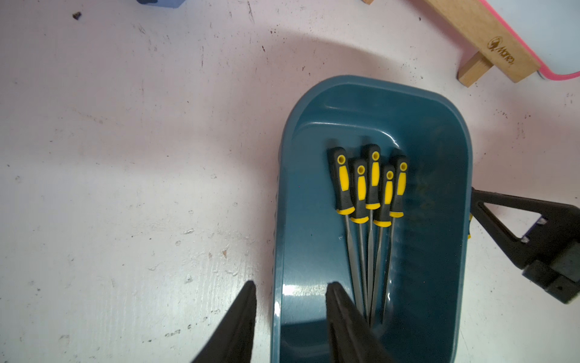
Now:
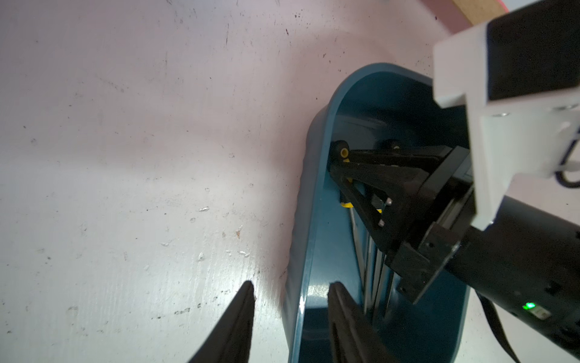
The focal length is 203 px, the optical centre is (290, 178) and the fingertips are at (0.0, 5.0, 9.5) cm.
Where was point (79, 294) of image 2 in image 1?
[70, 323]
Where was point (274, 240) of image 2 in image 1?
[262, 258]
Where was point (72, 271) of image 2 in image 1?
[61, 301]
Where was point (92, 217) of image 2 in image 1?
[78, 247]
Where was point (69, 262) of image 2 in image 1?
[58, 292]
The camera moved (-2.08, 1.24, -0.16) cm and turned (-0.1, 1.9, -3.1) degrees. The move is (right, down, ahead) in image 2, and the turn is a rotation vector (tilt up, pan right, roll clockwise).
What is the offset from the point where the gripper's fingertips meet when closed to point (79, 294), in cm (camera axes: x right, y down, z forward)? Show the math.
In image 1: (70, 323)
Lens distortion: small
Without the rotation = (70, 323) rotated by (0.1, -1.9, 3.1) degrees = (47, 315)
Shift in x = 47 - 79 = -32 px
Pixels from centre = 47 - 290 = -243 px
Depth = (focal length * move right - pixels from centre * move ahead) / shift = (203 * (-2.08) - (-243) * (-0.16)) / (-32) = (-422.24 - 38.88) / (-32) = -461.12 / (-32) = 14.4 cm
Right of the camera: about -15.0 cm
Down from the camera: about 7.7 cm
Offset = (right, down, depth) - fingertips = (-15.0, 7.7, 14.4) - (0.0, 5.0, 9.5) = (-15.0, 2.7, 4.9) cm
Would the fingertips close on that exact spot? no
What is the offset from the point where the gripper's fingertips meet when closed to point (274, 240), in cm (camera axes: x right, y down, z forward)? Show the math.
In image 1: (262, 258)
Lens distortion: small
Without the rotation = (262, 258) rotated by (0.1, -1.9, 3.1) degrees = (251, 256)
Shift in x = 251 - 274 = -23 px
Pixels from centre = 251 - 290 = -39 px
Depth = (focal length * move right - pixels from centre * move ahead) / shift = (203 * (-2.08) - (-39) * (-0.16)) / (-23) = (-422.24 - 6.24) / (-23) = -428.48 / (-23) = 18.6 cm
Right of the camera: about -1.4 cm
Down from the camera: about 5.3 cm
Offset = (right, down, depth) - fingertips = (-1.4, 5.3, 18.6) - (0.0, 5.0, 9.5) = (-1.4, 0.3, 9.1) cm
Would the fingertips close on that exact spot? no
